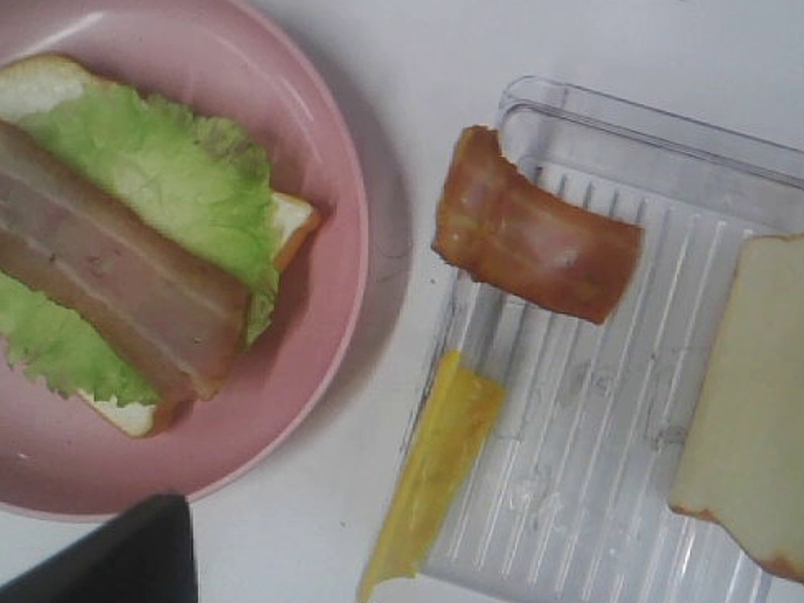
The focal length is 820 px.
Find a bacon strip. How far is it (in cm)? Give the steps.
Pixel: (160, 304)
Edges: (64, 304), (129, 210)
Size in pixels = sqrt((129 - 64)^2 + (304 - 210)^2) = 114 px
Real size: about 4.1 cm
Depth = focal length * real size / size in pixels = 820 * 4.1 / 114 = 29.5 cm
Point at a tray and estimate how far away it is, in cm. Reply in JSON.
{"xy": [562, 577], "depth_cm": 32.4}
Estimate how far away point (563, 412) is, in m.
0.324
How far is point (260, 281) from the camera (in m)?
0.300
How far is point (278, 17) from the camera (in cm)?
32.9
